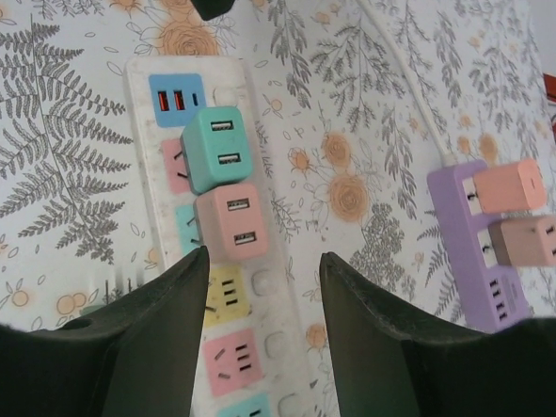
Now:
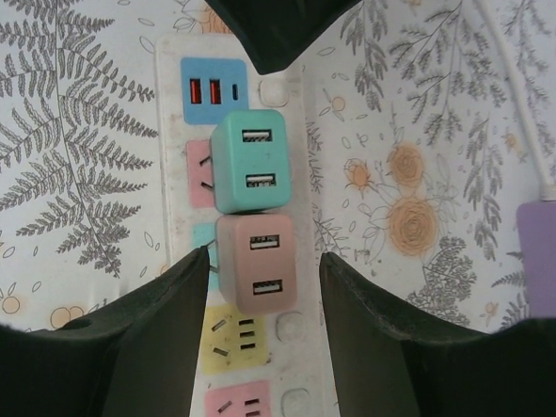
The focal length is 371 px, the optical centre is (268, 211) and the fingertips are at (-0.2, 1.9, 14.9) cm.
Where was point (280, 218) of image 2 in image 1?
[247, 186]
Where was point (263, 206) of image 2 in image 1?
[234, 178]
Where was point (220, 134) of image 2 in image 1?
[193, 127]
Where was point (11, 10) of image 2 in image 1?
out of view
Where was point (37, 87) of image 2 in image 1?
[23, 109]
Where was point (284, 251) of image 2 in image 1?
[254, 210]
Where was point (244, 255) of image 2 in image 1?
[224, 216]
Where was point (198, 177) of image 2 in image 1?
[175, 169]
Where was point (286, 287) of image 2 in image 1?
[259, 237]
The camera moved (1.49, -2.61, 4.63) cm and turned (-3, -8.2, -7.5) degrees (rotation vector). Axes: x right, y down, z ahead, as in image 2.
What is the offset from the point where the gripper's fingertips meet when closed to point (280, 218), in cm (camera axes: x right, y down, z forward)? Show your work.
Match in image 1: (247, 186)
Lens distortion: small
Corrected for the turn = (247, 186) rotated by (3, 8.2, 7.5) degrees = (305, 167)
Parallax in y = 167 - 218 = -51 px
Pixels from centre = 167 - 211 = -44 px
Depth = (focal length × move down - pixels from centre × move ahead) / parallax = (371 × (-2.61) - (-44) × 4.63) / (-51) = (-968.31 - (-203.72)) / (-51) = -764.59 / (-51) = 15.0 cm
Right of the camera = (x - centre x) × depth / focal length = (280 - 268) × 15.0 / 371 = 0.5 cm
Down from the camera = (y - centre y) × depth / focal length = (218 - 211) × 15.0 / 371 = 0.3 cm
Offset = (right, down, depth) - fingertips = (0.5, 0.3, 15.0) - (-0.2, 1.9, 14.9) = (0.7, -1.6, 0.1) cm
Is that point where the fingertips would close? maybe
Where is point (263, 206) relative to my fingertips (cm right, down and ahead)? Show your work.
Match in image 1: (234, 178)
Lens distortion: small
Corrected for the turn = (234, 178) rotated by (3, 8.2, 7.5) degrees = (293, 158)
Parallax in y = 158 - 206 = -48 px
Pixels from centre = 158 - 211 = -53 px
Depth = (focal length × move down - pixels from centre × move ahead) / parallax = (371 × (-2.61) - (-53) × 4.63) / (-48) = (-968.31 - (-245.39)) / (-48) = -722.92 / (-48) = 15.1 cm
Right of the camera = (x - centre x) × depth / focal length = (263 - 268) × 15.1 / 371 = -0.2 cm
Down from the camera = (y - centre y) × depth / focal length = (206 - 211) × 15.1 / 371 = -0.2 cm
Offset = (right, down, depth) - fingertips = (-0.2, -0.2, 15.1) - (-0.2, 1.9, 14.9) = (0.0, -2.1, 0.2) cm
Is that point where the fingertips would close? no
